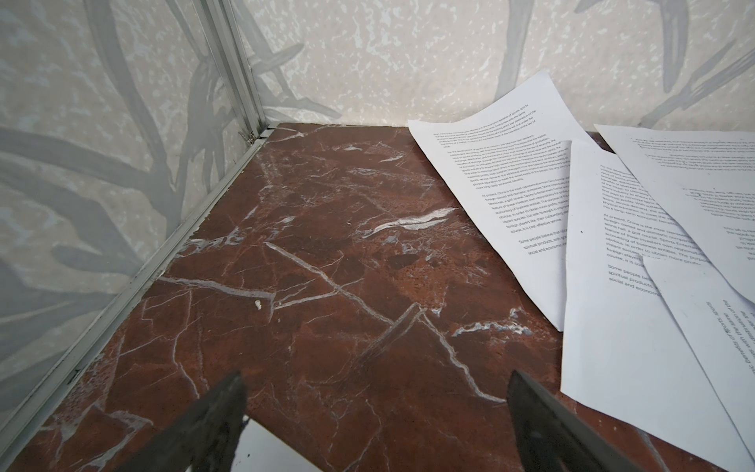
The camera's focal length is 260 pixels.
Would taping a card over the right half of the image leave the paper at (633,372) mostly uncovered? Format: JSON Answer: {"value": "no"}
Suppose the image is cut in two down the middle and only the right piece is saved. Is the paper at (633,372) in the saved piece? Format: JSON Answer: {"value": "yes"}
